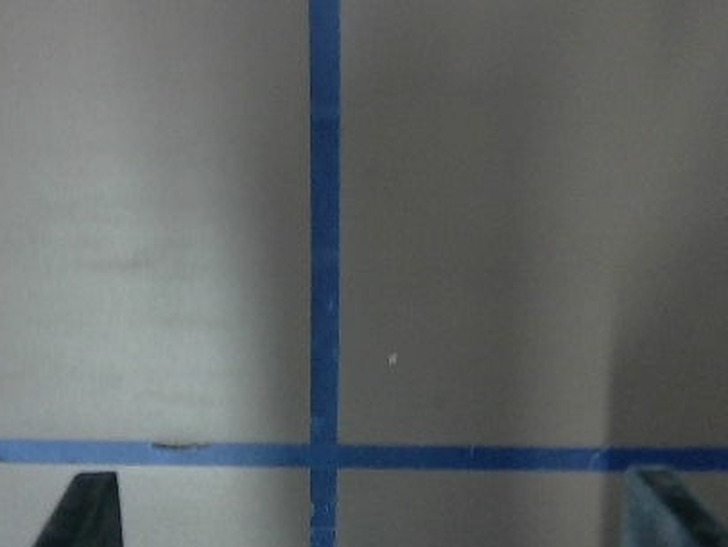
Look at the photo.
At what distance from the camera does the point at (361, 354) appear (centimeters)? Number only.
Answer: 29.6
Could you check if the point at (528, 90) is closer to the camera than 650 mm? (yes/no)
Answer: yes
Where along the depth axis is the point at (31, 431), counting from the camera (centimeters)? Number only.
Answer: 30.3
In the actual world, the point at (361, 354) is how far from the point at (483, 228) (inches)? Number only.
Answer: 2.4
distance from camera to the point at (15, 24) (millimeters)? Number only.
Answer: 258
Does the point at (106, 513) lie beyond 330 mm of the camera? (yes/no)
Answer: no
